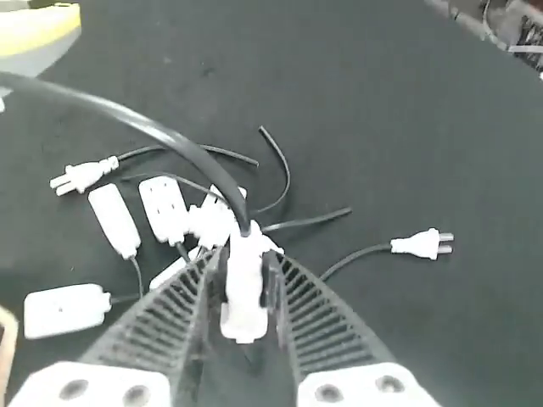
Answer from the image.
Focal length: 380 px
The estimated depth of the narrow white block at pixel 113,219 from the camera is 12 in.
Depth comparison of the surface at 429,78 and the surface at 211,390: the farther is the surface at 429,78.
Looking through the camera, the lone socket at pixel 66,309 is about 11 in away.
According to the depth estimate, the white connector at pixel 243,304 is 5 in from the camera.
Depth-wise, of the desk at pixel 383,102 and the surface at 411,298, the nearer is the surface at 411,298.
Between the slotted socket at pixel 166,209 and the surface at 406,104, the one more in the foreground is the slotted socket at pixel 166,209.
